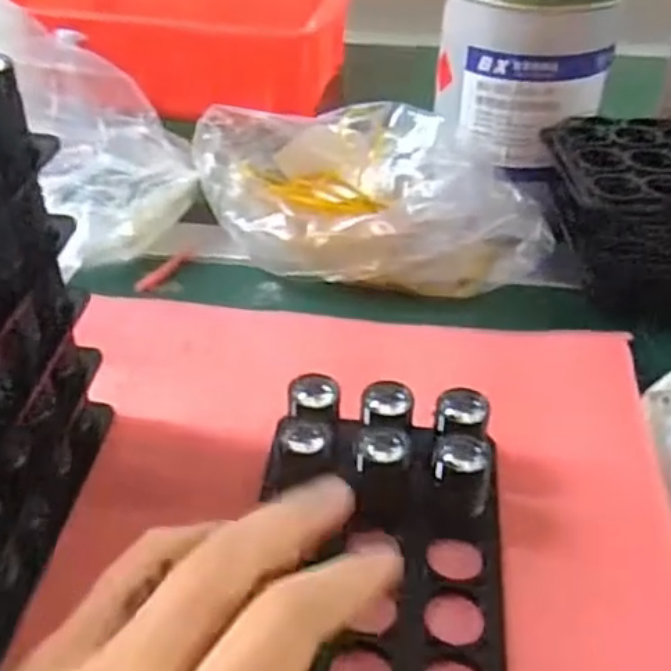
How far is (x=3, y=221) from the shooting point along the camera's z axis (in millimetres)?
272

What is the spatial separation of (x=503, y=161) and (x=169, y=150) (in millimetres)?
213

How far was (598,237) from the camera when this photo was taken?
0.489 metres

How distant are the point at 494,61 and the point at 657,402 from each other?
21.7cm

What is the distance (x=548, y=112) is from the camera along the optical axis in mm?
471

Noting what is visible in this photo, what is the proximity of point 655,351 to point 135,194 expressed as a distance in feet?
1.111

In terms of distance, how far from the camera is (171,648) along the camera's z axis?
182mm

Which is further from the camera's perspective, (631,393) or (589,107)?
(589,107)

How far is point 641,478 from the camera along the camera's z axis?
340mm

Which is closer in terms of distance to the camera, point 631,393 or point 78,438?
point 78,438

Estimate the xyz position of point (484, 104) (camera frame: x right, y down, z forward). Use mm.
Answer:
(91, -141, 483)

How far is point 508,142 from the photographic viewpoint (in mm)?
482

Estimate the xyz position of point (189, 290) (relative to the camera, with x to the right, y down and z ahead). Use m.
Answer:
(-0.088, -0.027, 0.475)

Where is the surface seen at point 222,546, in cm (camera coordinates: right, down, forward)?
(-2.9, 5.5, 20.3)

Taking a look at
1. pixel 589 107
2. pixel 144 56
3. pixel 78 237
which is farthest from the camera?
pixel 144 56

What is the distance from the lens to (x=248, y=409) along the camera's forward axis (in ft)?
1.244

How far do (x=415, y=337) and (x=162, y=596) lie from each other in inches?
10.46

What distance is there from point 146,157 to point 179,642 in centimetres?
38.0

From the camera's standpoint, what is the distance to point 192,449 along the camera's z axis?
352 millimetres

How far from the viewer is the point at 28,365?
29.8 cm

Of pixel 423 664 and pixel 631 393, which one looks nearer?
pixel 423 664

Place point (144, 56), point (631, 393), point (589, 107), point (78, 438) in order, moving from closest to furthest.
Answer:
point (78, 438) < point (631, 393) < point (589, 107) < point (144, 56)

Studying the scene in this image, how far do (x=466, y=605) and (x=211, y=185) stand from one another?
292 millimetres
